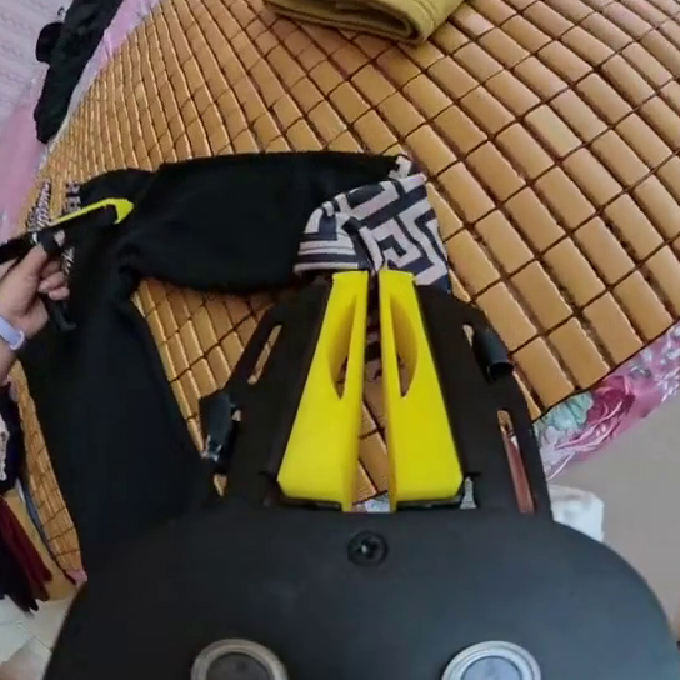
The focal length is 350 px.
What depth would a depth sensor at the camera report for the spot at x=411, y=65? No need to be exact. Spell it out.
Answer: Eight inches.
What depth would a depth sensor at the camera report for the spot at x=261, y=56? No need to be exact. Spell it out.
Answer: Eleven inches.
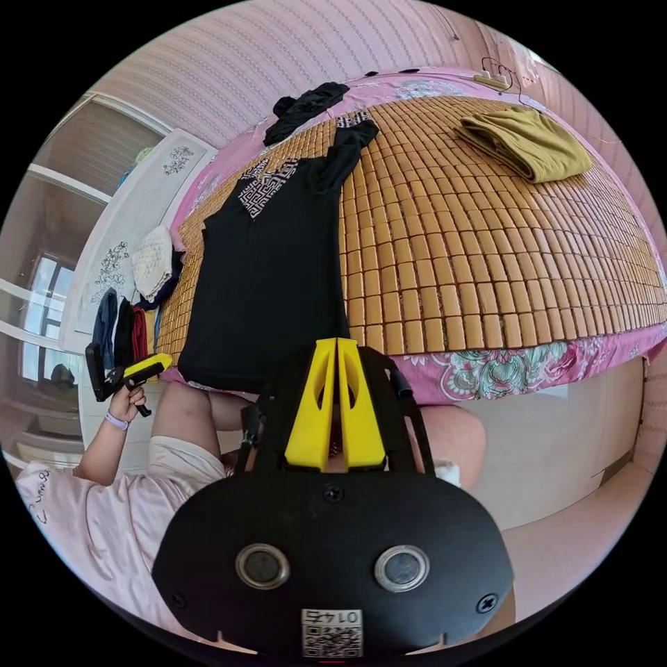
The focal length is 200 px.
What depth would a depth sensor at the camera report for the spot at x=277, y=213? No need to be exact. Spell it out.
Answer: Fifteen inches.
What depth would a depth sensor at the camera report for the spot at x=308, y=426? No need to be exact. Spell it out.
Answer: Three inches.
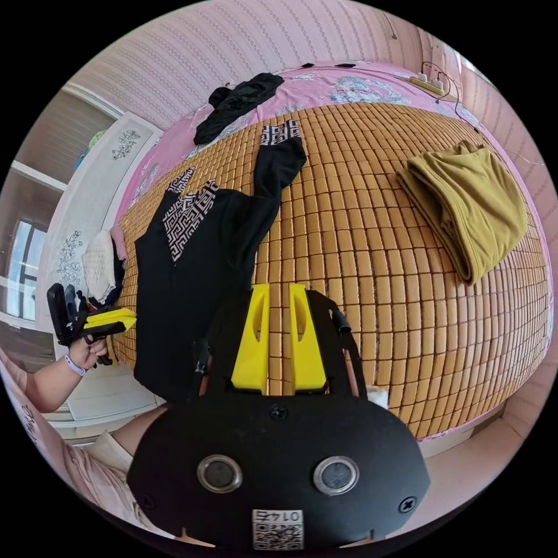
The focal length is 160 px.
What depth would a depth sensor at the camera report for the spot at x=371, y=157? No need to be exact. Spell it out.
Answer: Nine inches.
What depth would a depth sensor at the camera report for the spot at x=415, y=233? No need to be exact. Spell it out.
Answer: Eight inches.
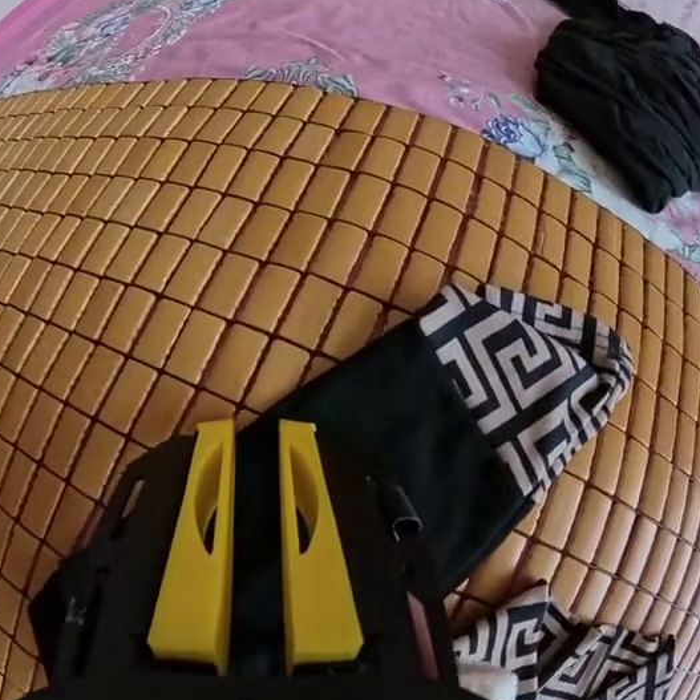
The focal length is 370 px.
What depth would a depth sensor at the camera report for the spot at x=415, y=396? No need to be exact. Spell it out.
Answer: Seven inches.
What depth would a depth sensor at the camera report for the spot at x=538, y=646? No need to be exact. Spell it out.
Answer: Six inches.
